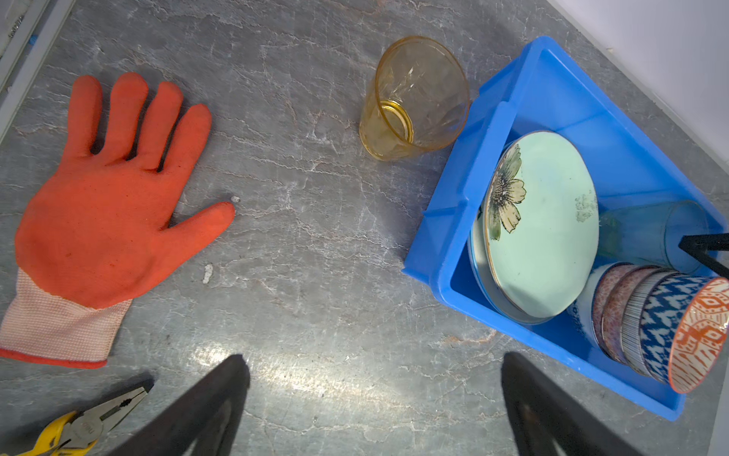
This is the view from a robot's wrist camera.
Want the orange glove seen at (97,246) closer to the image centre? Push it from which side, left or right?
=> left
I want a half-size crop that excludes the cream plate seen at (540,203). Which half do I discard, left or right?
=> right
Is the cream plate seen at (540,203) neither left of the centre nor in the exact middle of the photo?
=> yes
